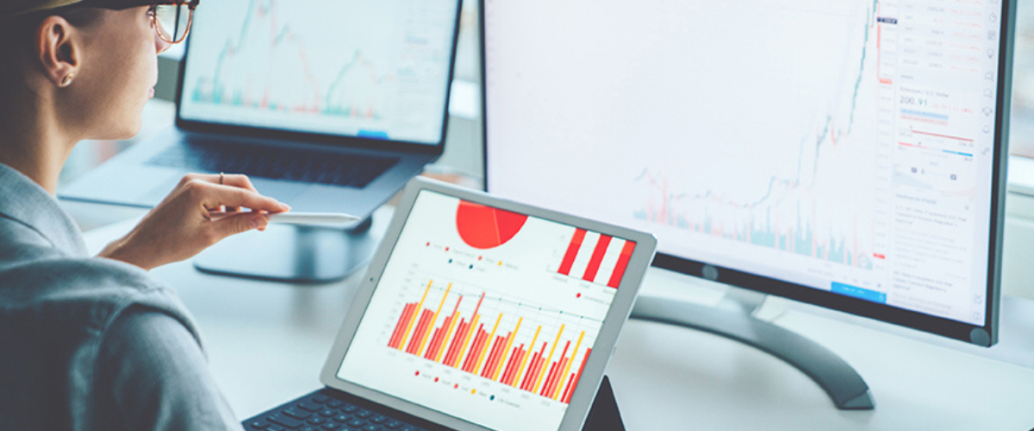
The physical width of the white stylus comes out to 9 millimetres.
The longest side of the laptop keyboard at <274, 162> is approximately 259 millimetres.
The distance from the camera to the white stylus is 1115 millimetres.
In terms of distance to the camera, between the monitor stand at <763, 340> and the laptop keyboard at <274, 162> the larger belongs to the laptop keyboard.
